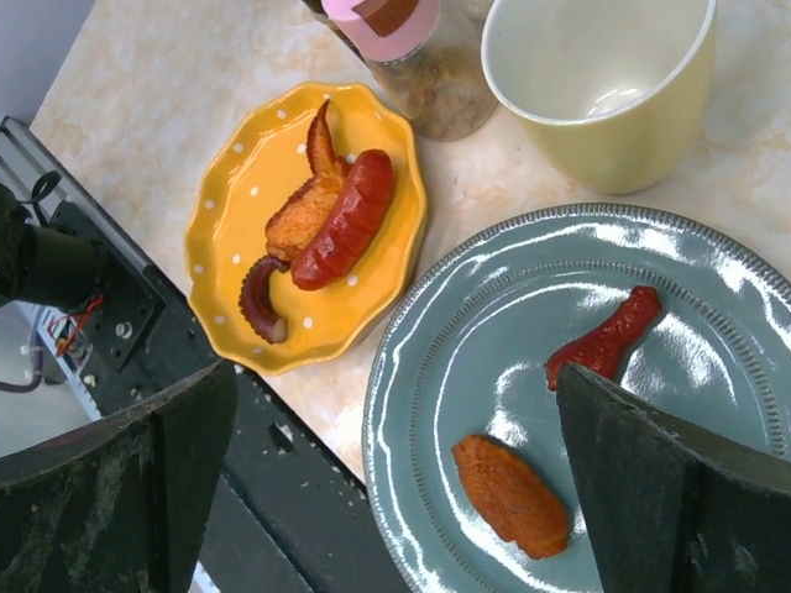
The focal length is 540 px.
Suppose someone pokes the yellow plate at (257, 172) so it slides left in the picture; does it go away from the centre or toward the centre of the frame? away from the centre
Looking through the wrist camera, on which side of the gripper would you not find the sausage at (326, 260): left or right? right
